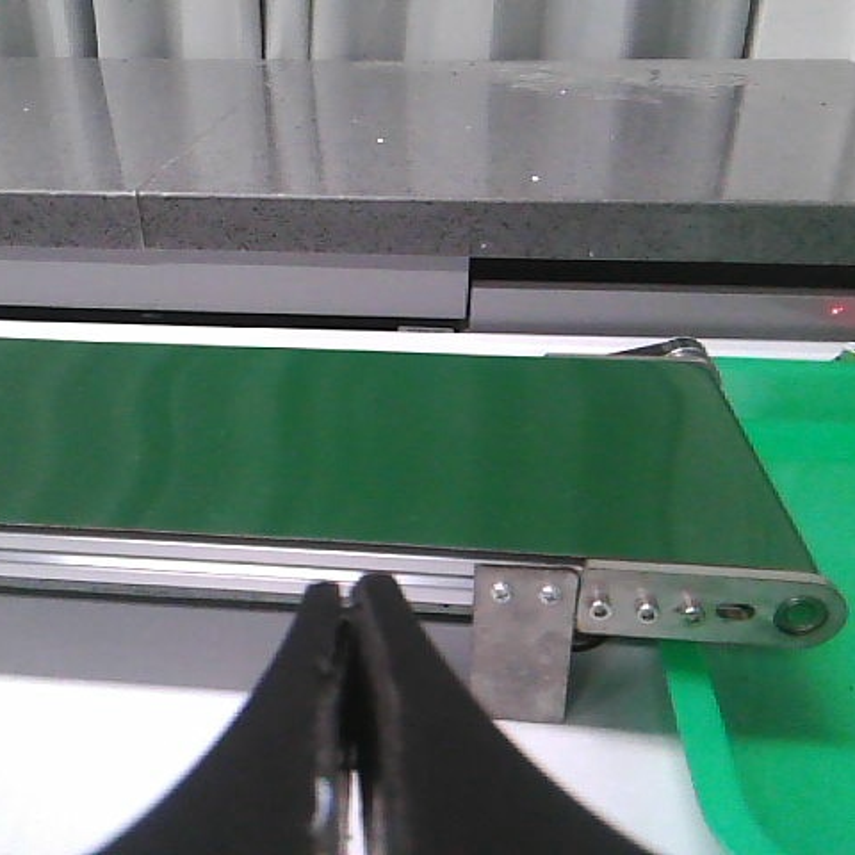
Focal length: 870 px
> Looking down the gripper's axis, how far ahead of the tips is the green tray at <802, 738>?
[a] 0.29 metres
[b] 0.15 metres
[c] 1.13 metres
[d] 0.58 metres
b
> Should you shift left or right to be lined up with the green tray at <802, 738>?
[a] right
[b] left
a
> vertical distance from gripper axis to the green tray at <802, 738> (tool frame)?
[a] down 0.14 metres
[b] up 0.14 metres
a
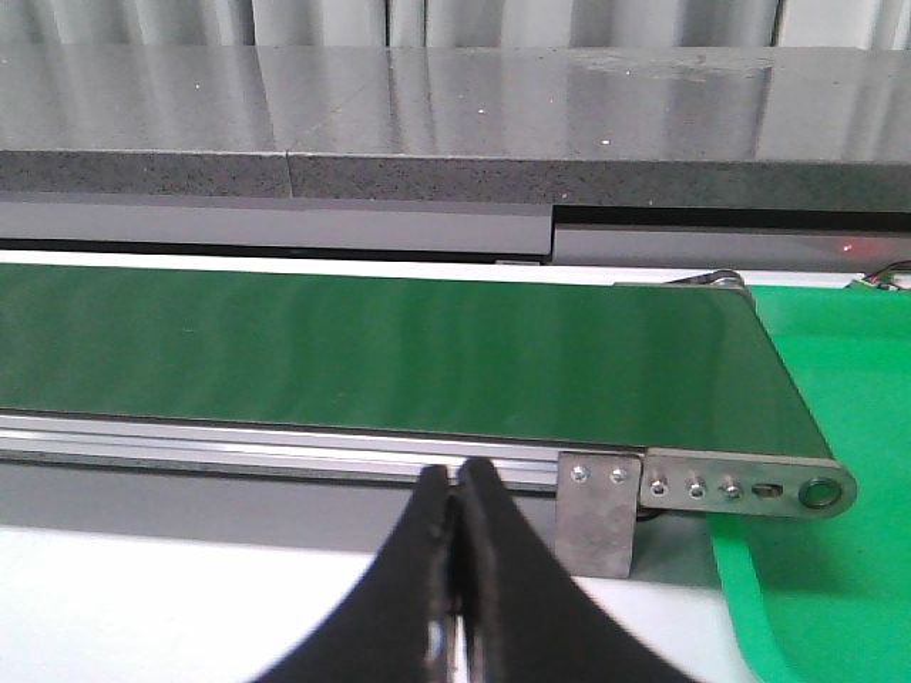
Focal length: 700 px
> Looking down the gripper's axis, how far ahead of the tips is the green tray at <817, 591>?
[a] 0.07 metres
[b] 0.15 metres
[c] 0.03 metres
b
> Should you shift left or right to be lined up with the green tray at <817, 591>?
[a] right
[b] left
a
> vertical distance from gripper axis to the green tray at <817, 591> (tool frame)?
[a] up 0.14 metres
[b] down 0.14 metres
b
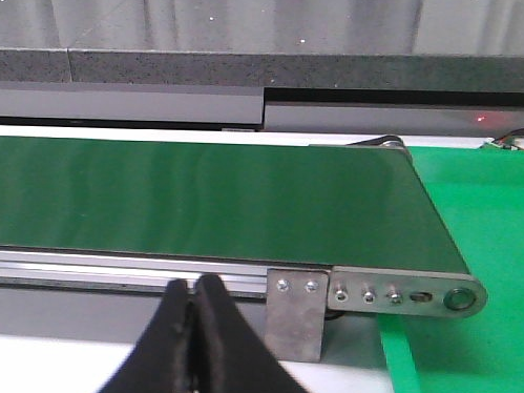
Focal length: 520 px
> Looking down the gripper's axis, how far ahead of the tips is the green tray at <460, 371>?
[a] 0.43 metres
[b] 0.72 metres
[c] 0.15 metres
[d] 0.25 metres
c
> Should you shift left or right to be lined up with the green tray at <460, 371>?
[a] right
[b] left
a
> vertical distance from gripper axis to the green tray at <460, 371> (tool frame)?
[a] up 0.14 metres
[b] down 0.14 metres
b
